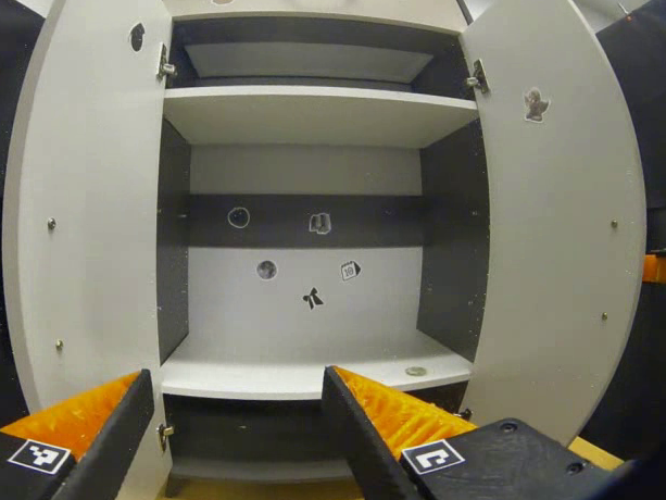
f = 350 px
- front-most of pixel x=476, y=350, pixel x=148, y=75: pixel x=148, y=75
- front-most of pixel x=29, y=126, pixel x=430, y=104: pixel x=29, y=126
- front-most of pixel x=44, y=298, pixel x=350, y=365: pixel x=44, y=298
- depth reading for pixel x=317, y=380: 492 mm
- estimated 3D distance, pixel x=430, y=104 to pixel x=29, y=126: 465 mm
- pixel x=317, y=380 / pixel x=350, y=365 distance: 85 mm
